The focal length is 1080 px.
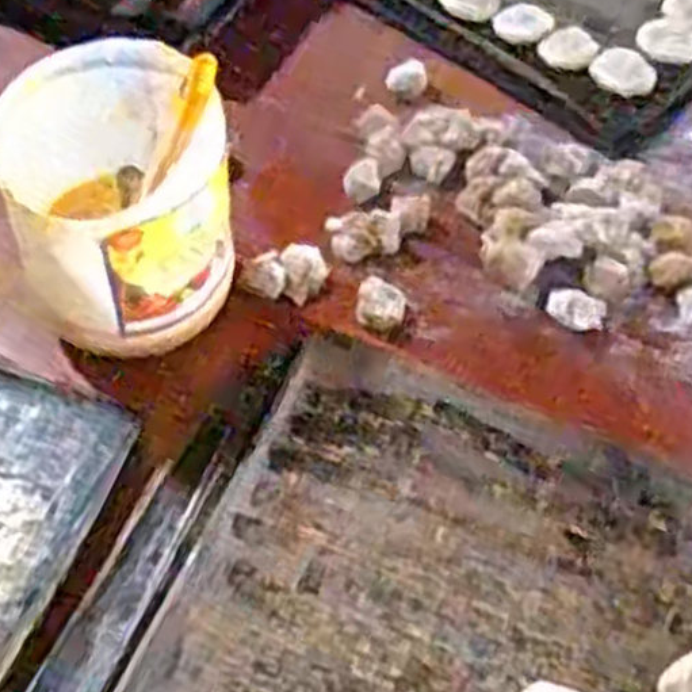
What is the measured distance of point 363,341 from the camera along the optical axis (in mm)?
752

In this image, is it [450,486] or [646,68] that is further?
[646,68]

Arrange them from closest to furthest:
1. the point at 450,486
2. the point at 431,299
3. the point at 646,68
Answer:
the point at 450,486 < the point at 431,299 < the point at 646,68

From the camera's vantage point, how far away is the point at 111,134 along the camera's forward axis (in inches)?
28.44

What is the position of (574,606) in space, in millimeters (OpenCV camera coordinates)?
(128, 146, 635)

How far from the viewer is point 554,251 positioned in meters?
0.792

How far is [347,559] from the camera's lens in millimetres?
642

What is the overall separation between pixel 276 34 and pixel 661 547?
541mm

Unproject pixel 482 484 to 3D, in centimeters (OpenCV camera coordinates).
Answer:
(8.3, 8.4, 68.0)

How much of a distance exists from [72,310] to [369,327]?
20.8 cm

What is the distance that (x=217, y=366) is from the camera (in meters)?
0.728

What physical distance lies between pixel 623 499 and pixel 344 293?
24.0 centimetres

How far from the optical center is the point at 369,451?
2.236 feet

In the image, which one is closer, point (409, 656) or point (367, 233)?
point (409, 656)

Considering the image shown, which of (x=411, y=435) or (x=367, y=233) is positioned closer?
(x=411, y=435)

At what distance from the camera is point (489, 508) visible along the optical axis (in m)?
0.670

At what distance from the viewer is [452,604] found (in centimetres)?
62.9

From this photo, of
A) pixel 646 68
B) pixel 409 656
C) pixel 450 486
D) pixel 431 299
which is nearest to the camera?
pixel 409 656

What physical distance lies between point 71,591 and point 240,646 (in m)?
0.114

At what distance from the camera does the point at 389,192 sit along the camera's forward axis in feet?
2.758

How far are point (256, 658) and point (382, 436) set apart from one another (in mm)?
160

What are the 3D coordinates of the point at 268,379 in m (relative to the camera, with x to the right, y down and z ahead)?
(-0.052, 0.022, 0.719)

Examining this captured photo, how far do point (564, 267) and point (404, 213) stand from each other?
12.5 centimetres
